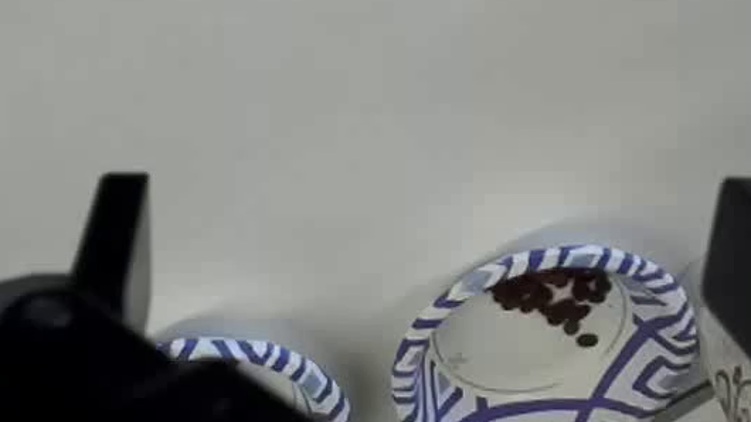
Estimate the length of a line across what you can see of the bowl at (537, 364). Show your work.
Actual size: about 14.7 cm
Edge pixels: (398, 344), (697, 344)
Apparent size = 697 - 398 = 299 px
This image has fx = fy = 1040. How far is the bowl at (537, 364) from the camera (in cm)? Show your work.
Distance = focal length * actual size / apparent size = 1040 * 14.7 / 299 = 51.1 cm
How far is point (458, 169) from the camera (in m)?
0.486
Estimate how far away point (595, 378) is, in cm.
55.1
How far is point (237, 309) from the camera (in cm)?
52.2
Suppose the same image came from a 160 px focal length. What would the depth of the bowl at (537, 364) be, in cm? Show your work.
Distance = focal length * actual size / apparent size = 160 * 14.7 / 299 = 7.9 cm
